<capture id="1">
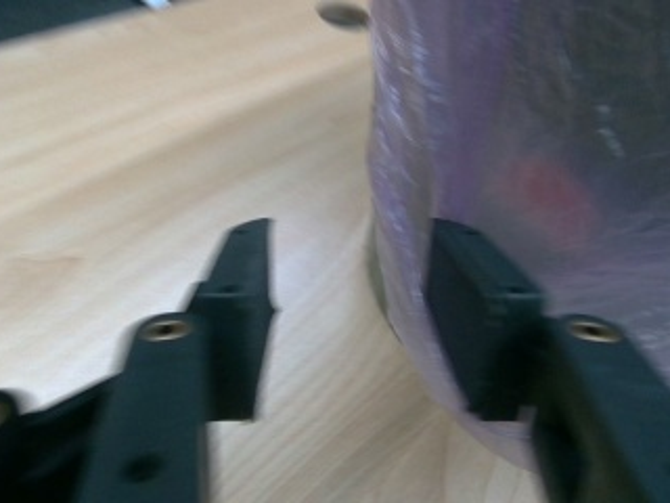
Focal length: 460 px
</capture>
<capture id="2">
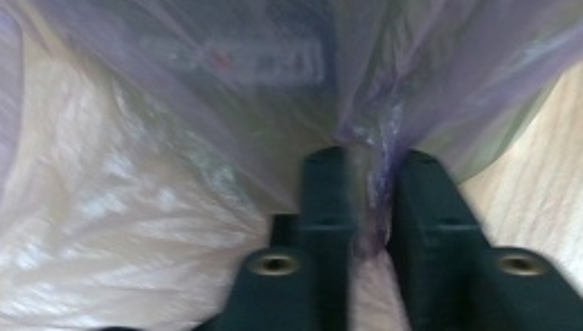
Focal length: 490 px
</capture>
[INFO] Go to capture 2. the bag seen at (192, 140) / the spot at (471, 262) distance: 4.4 in
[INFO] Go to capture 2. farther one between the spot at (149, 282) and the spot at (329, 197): the spot at (149, 282)
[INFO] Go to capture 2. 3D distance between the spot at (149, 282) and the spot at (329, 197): 2.9 in
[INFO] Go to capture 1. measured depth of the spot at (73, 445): 2.4 in
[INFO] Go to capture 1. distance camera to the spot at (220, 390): 3.2 in
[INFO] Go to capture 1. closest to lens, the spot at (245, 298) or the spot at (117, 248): the spot at (245, 298)
